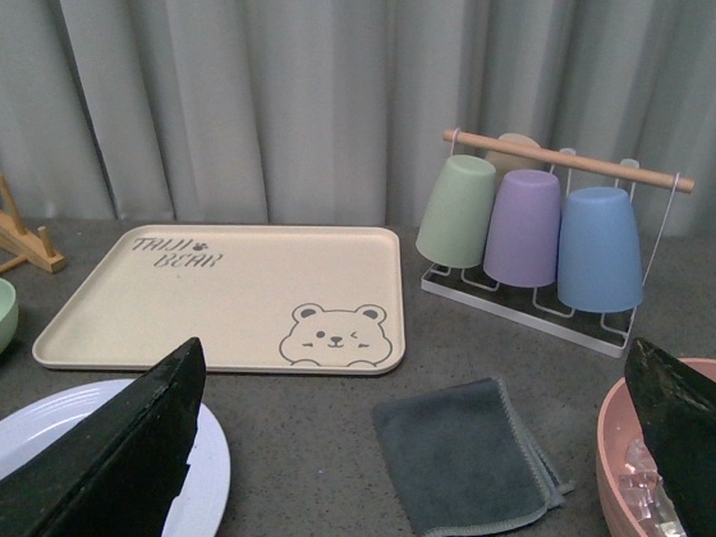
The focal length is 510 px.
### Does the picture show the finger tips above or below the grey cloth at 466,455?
Above

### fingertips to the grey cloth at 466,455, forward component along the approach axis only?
Approx. 18.8 cm

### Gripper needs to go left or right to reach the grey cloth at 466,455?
Right

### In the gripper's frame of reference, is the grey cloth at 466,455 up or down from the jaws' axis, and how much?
28.5 cm down

